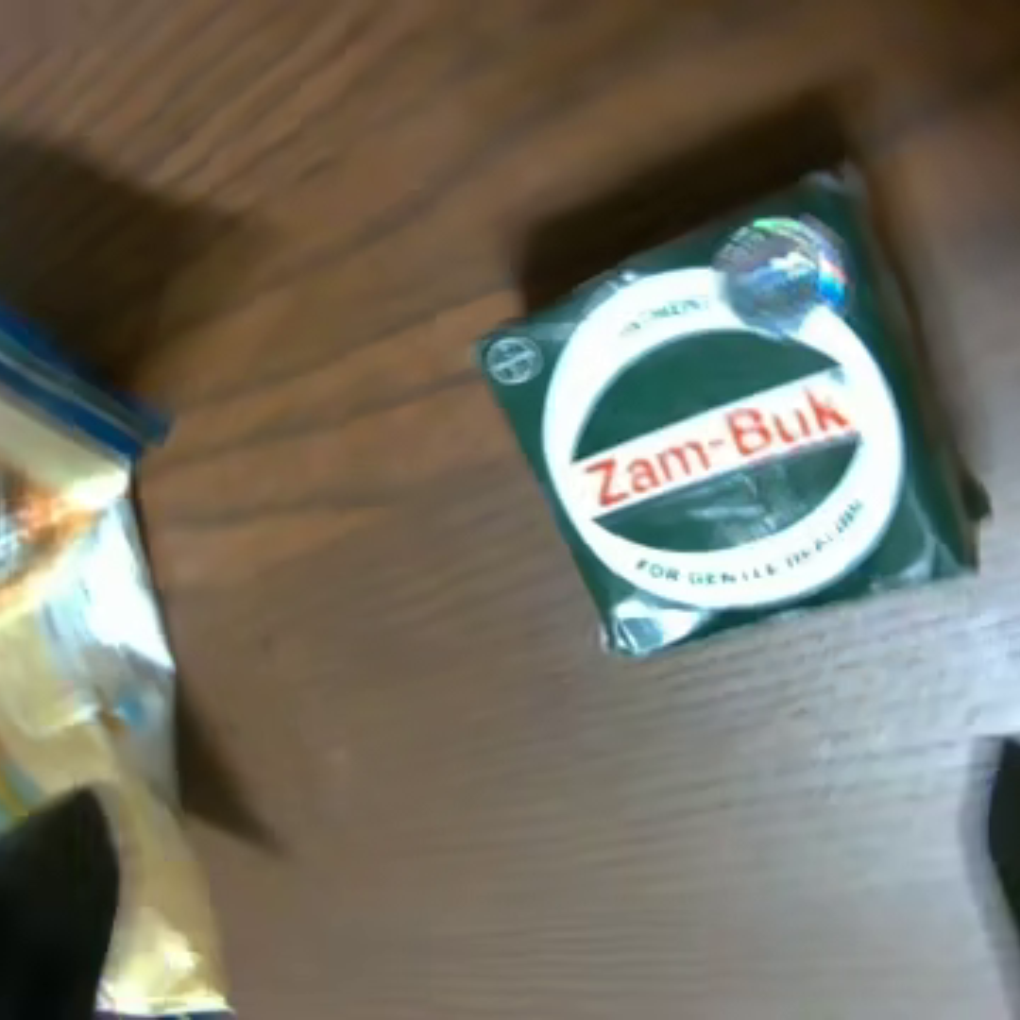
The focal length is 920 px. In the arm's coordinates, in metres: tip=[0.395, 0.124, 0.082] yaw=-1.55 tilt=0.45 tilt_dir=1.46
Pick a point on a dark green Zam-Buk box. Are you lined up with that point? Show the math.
Dark green Zam-Buk box: at (712, 395)
Going straight down, the gripper lands at: (696, 584)
Offset right in the picture ≈ 0.001 m
Offset up in the picture ≈ 0.032 m
Picture right, in the arm's axes = (cos(yaw), sin(yaw)) = (cos(-1.55), sin(-1.55)) = (0.021, -1.000)
Picture up, in the arm's axes = (-sin(yaw), cos(yaw)) = (1.000, 0.021)
Move = offset right · picture right + offset up · picture up = 0.001 · (0.021, -1.000) + 0.032 · (1.000, 0.021) = (0.032, 0.000) m
Target = tip + move = (0.395, 0.124) + (0.032, 0.000) = (0.427, 0.124) m
Distance to move = √(0.032² + 0.000²) = 0.032 m
Lined up (within 0.02 m)? 0.032 ≥ 0.02, so no
